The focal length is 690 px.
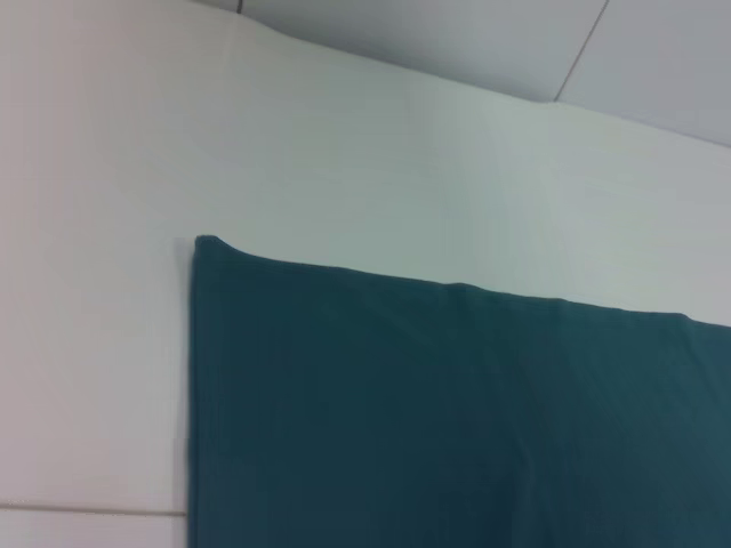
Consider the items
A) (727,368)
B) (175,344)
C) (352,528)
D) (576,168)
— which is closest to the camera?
(352,528)

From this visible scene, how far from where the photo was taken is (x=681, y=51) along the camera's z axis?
83.3cm

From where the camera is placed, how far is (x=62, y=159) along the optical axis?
456 mm

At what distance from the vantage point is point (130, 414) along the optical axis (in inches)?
12.85

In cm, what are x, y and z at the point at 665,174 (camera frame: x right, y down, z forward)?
(34.1, -11.6, 78.1)

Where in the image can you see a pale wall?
[456,34]

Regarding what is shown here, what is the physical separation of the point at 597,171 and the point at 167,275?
0.493 m

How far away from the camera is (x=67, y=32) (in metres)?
0.591

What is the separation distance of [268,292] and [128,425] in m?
0.123

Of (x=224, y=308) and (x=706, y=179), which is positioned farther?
(x=706, y=179)

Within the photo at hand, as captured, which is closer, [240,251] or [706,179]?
[240,251]

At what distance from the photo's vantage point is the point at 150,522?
0.955ft

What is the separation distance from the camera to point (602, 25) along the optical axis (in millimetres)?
797

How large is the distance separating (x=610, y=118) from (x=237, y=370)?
0.670 meters

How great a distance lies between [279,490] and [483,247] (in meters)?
0.285

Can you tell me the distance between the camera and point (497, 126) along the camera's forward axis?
0.736m

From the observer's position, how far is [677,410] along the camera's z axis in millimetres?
457

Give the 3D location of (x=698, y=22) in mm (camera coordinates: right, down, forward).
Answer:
(393, -297, 812)
